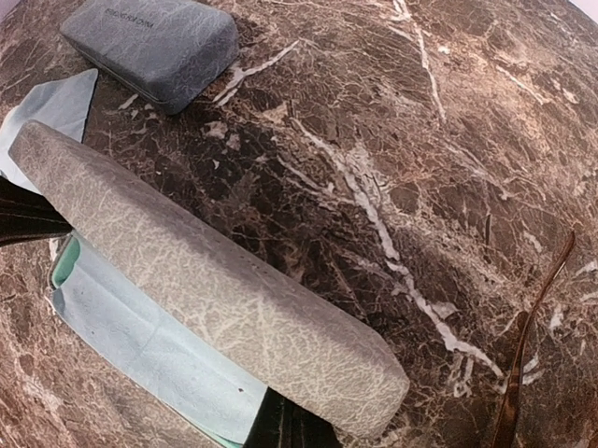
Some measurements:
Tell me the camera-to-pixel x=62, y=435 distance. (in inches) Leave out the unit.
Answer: 5.4
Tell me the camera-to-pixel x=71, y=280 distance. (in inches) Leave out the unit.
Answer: 5.6
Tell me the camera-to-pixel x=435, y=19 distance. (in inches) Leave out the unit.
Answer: 7.4
